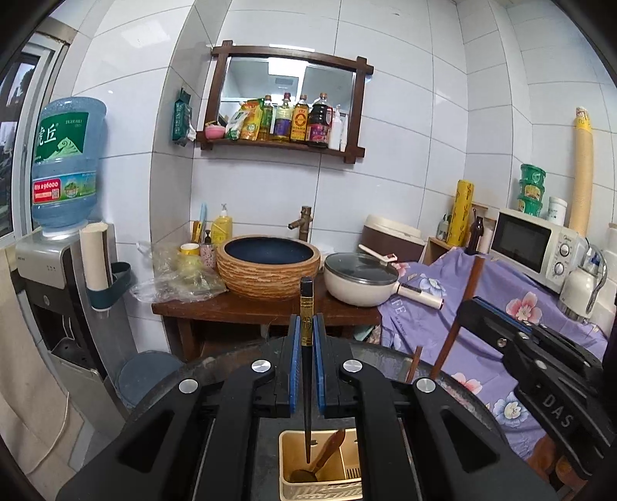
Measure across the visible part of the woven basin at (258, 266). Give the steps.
Real size ≈ 34.0 cm
Opposite edges: (217, 262), (316, 273)
Size in pixels = √((316 − 217)² + (273 − 262)²) = 100 px
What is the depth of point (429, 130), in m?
1.036
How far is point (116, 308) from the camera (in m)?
0.628
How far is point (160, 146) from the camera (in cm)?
59.6
